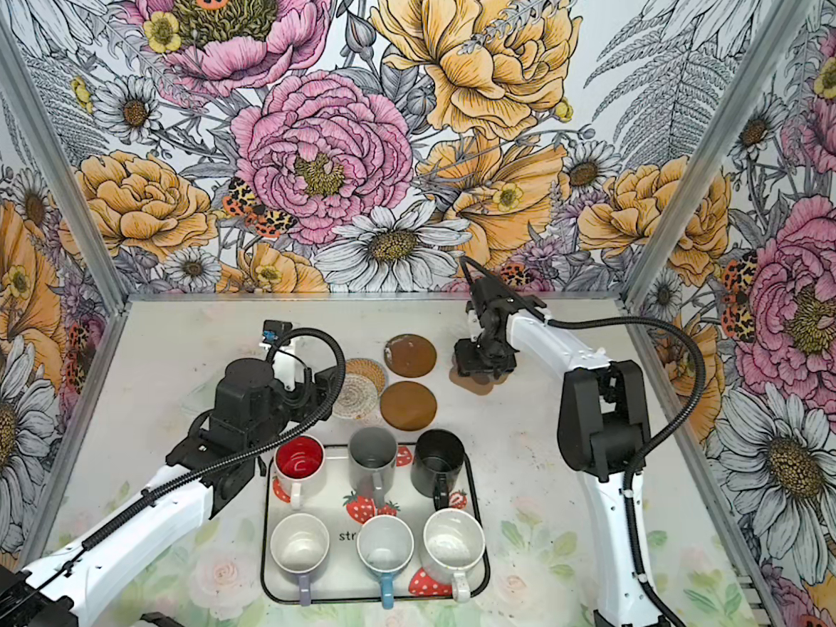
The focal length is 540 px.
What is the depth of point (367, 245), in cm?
118.3
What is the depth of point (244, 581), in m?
0.839
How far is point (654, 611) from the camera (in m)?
0.656
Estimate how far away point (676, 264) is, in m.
1.139
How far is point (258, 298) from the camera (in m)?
1.266
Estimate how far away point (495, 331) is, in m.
0.868
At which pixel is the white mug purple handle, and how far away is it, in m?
(300, 543), 0.866 m
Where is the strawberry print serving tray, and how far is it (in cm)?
(341, 546), 87.8 cm
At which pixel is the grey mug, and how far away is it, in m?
(372, 453), 0.910 m
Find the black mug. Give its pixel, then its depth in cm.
(438, 459), 94.8 cm
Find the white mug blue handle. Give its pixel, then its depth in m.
(386, 547), 0.865 m
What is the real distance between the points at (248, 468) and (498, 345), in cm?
48.9
